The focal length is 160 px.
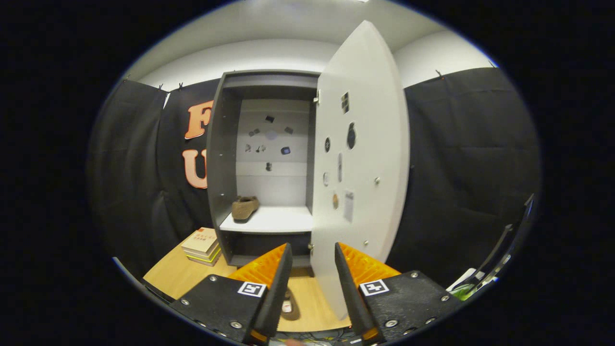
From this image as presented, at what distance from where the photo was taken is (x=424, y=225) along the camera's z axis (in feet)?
2.687

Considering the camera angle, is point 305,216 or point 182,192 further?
point 182,192

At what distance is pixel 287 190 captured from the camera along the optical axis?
2.397ft

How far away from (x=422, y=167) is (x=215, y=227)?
1.159m

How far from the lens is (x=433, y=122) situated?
2.380 ft

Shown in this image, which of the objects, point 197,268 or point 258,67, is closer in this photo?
point 197,268

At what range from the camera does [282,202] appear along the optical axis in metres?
0.732

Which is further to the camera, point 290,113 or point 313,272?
point 290,113

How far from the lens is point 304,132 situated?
722 millimetres

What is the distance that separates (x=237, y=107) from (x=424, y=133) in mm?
1100

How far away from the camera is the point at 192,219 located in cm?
79.3

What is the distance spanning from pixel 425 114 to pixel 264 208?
1170 millimetres

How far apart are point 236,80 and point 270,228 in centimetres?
57.6

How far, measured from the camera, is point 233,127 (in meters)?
0.574

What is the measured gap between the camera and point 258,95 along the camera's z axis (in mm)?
556

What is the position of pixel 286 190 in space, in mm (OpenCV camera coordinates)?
(-120, 60, 730)

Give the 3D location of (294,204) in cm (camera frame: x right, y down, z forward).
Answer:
(-8.6, 13.9, 74.5)

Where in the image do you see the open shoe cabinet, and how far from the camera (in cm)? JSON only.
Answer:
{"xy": [226, 158], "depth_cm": 52.2}
